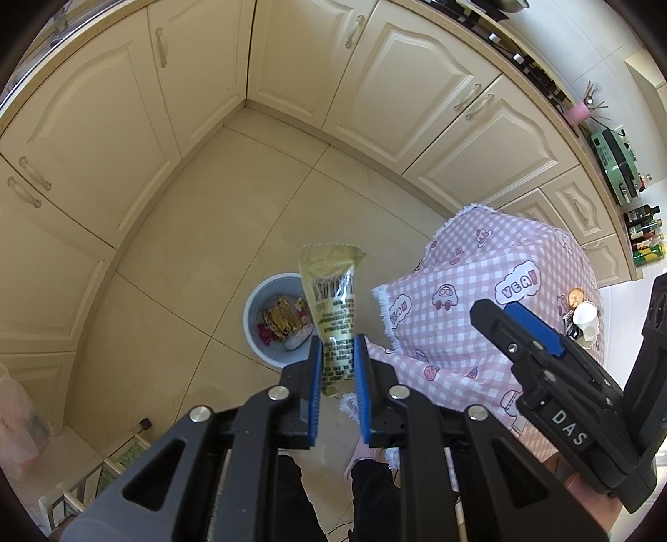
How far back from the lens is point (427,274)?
48.8cm

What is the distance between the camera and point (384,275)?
101.5cm

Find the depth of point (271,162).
98.0cm

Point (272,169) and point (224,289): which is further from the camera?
point (272,169)

